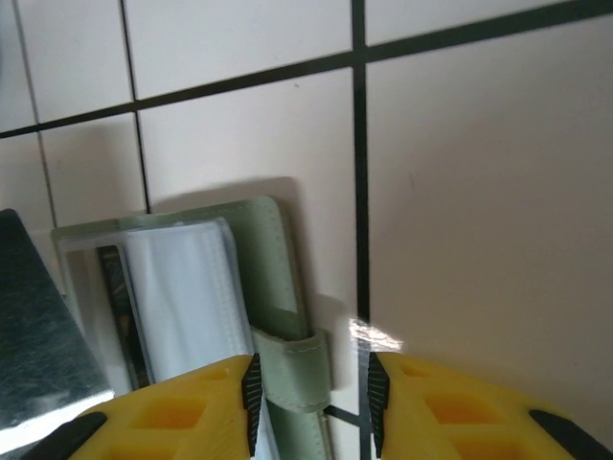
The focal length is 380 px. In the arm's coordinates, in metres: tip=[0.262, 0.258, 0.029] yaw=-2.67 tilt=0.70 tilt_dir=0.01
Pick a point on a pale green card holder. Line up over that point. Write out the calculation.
Pale green card holder: pixel (292, 349)
Spot straight below the gripper: (352, 346)
Offset right in the picture ≈ -0.013 m
Offset up in the picture ≈ 0.000 m
Picture right, in the arm's axes = (cos(yaw), sin(yaw)) = (cos(-2.67), sin(-2.67)) = (-0.891, -0.454)
Picture up, in the arm's axes = (-sin(yaw), cos(yaw)) = (0.454, -0.891)
Move = offset right × picture right + offset up × picture up = -0.013 × (-0.891, -0.454) + 0.000 × (0.454, -0.891) = (0.012, 0.006) m
Goal = tip + move = (0.262, 0.258) + (0.012, 0.006) = (0.274, 0.264) m
Length of the move = √(0.012² + 0.006²) = 0.013 m
Lined up before the move (within 0.02 m)? 0.013 < 0.02, so yes
